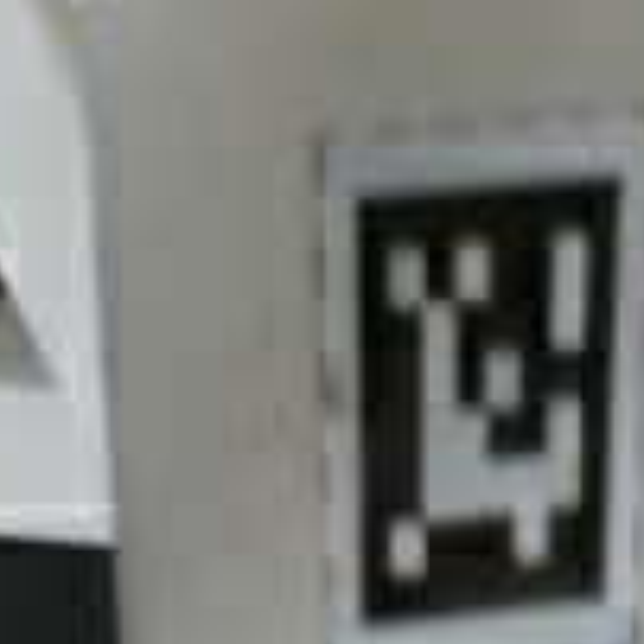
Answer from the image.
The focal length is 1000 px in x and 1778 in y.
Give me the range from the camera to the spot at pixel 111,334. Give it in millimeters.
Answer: 73 millimeters
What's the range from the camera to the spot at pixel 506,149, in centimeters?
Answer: 7.3 centimeters
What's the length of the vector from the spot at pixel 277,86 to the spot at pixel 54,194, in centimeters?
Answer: 3.7 centimeters
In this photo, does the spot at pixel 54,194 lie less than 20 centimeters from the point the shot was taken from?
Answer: yes
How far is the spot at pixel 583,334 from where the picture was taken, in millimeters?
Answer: 76 millimeters
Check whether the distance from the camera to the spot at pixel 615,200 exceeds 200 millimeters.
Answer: no
